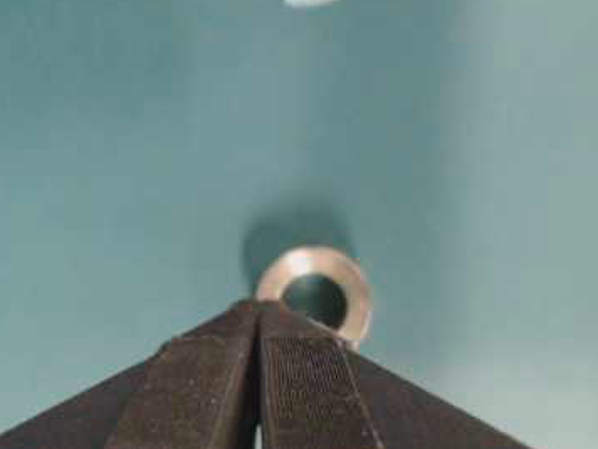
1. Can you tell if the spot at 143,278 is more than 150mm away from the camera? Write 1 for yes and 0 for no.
1
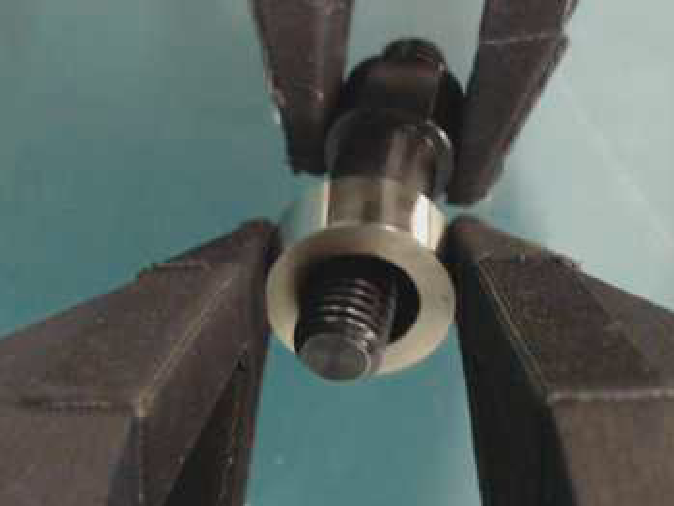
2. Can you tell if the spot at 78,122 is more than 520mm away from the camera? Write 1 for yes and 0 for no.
0
